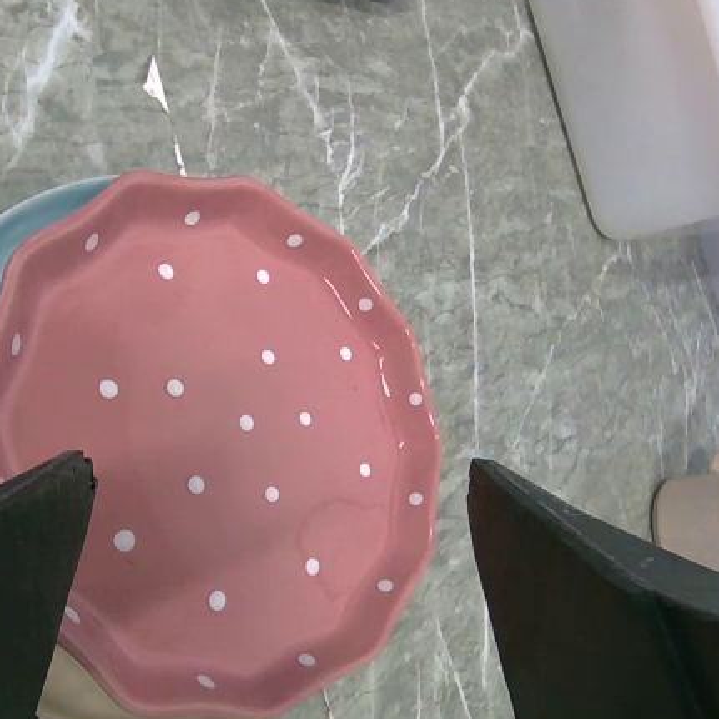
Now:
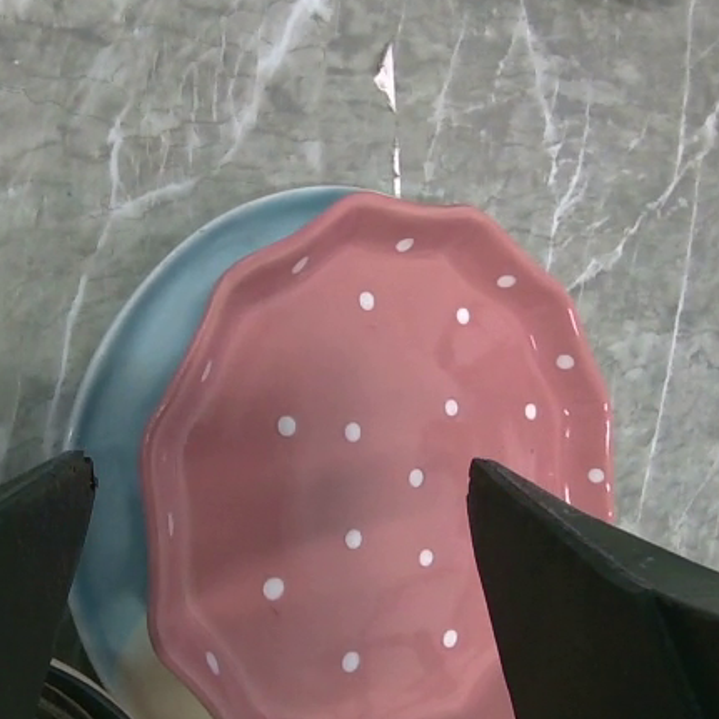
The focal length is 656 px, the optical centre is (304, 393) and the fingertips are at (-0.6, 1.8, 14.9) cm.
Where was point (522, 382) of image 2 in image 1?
[333, 329]
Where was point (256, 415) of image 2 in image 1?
[76, 383]
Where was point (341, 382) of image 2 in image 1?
[155, 346]
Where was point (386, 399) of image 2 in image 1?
[202, 356]
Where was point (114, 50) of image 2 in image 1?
out of view
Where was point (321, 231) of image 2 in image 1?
[103, 206]
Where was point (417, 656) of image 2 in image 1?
[283, 587]
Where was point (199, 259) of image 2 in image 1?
out of view
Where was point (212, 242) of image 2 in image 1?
[4, 235]
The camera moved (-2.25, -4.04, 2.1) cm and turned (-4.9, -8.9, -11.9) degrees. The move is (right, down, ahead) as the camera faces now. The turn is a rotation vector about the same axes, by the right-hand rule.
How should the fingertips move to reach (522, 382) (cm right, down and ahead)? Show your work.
In image 1: (333, 329)
Lens distortion: small
With the camera's turn undone = (333, 329) rotated by (4.9, 8.9, 11.9) degrees = (456, 289)
Parallax in y = 289 - 382 = -93 px
Pixels from centre = 289 - 393 = -104 px
Depth = (focal length · move down - pixels from centre · move ahead) / parallax = (656 · (-4.04) - (-104) · 2.1) / (-93) = (-2650.24 - (-218.4)) / (-93) = -2431.84 / (-93) = 26.1 cm
Right of the camera = (x - centre x) · depth / focal length = (522 - 304) · 26.1 / 656 = 8.7 cm
Down from the camera = (y - centre y) · depth / focal length = (382 - 393) · 26.1 / 656 = -0.4 cm
Offset = (right, down, depth) - fingertips = (8.7, -0.4, 26.1) - (-0.6, 1.8, 14.9) = (9.3, -2.2, 11.2) cm
Is that point where the fingertips would close? no
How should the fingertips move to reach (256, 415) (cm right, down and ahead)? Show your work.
In image 1: (76, 383)
Lens distortion: small
With the camera's turn undone = (76, 383) rotated by (4.9, 8.9, 11.9) degrees = (196, 293)
Parallax in y = 293 - 415 = -122 px
Pixels from centre = 293 - 393 = -100 px
Depth = (focal length · move down - pixels from centre · move ahead) / parallax = (656 · (-4.04) - (-100) · 2.1) / (-122) = (-2650.24 - (-210)) / (-122) = -2440.24 / (-122) = 20.0 cm
Right of the camera = (x - centre x) · depth / focal length = (256 - 304) · 20.0 / 656 = -1.5 cm
Down from the camera = (y - centre y) · depth / focal length = (415 - 393) · 20.0 / 656 = 0.7 cm
Offset = (right, down, depth) - fingertips = (-1.5, 0.7, 20.0) - (-0.6, 1.8, 14.9) = (-0.9, -1.1, 5.1) cm
Is that point where the fingertips would close? no
